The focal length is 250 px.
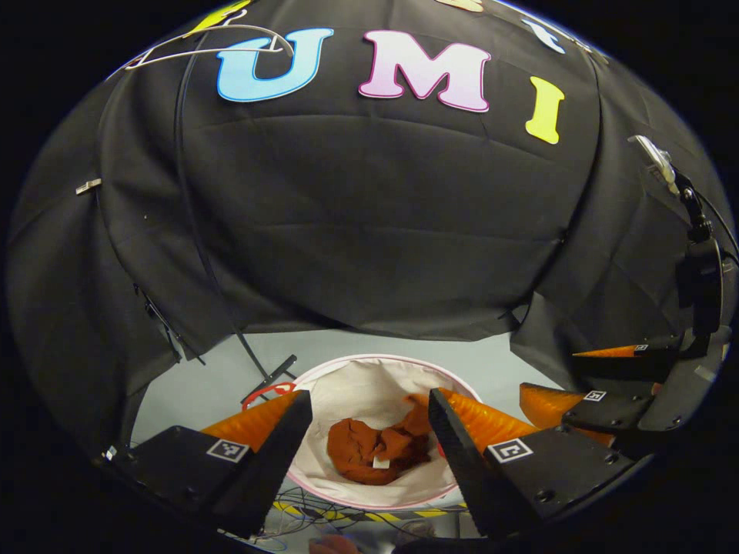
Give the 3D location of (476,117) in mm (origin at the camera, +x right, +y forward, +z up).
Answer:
(263, 442, 450)

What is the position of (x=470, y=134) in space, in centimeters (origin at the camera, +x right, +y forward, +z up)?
(24.8, 47.5, 40.3)

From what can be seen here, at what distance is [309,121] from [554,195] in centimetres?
76.1

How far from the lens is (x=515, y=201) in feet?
1.951

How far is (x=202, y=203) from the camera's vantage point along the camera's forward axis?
0.566m

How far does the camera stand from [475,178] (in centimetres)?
55.0

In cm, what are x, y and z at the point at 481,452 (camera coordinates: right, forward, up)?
(4.6, 6.8, -8.2)

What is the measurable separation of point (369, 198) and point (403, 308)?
434mm

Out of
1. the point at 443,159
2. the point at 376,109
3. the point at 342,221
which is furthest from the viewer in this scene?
the point at 342,221

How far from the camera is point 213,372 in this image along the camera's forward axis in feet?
2.836

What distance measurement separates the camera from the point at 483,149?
50.1 centimetres

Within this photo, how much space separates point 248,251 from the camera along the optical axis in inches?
26.64

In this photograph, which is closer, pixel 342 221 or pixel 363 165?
pixel 363 165

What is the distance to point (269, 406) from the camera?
0.116m

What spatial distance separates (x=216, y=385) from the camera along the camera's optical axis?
81.3 cm

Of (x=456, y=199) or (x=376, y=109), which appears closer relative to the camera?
(x=376, y=109)

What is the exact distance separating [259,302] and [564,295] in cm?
121.0

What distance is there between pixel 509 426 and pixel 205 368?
47.55 inches

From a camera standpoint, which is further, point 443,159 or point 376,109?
point 443,159

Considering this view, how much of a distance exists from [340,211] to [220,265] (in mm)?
450

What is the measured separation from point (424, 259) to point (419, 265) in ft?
0.082

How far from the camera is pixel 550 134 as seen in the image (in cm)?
45.8

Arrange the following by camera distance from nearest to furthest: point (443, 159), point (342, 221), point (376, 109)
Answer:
point (376, 109)
point (443, 159)
point (342, 221)
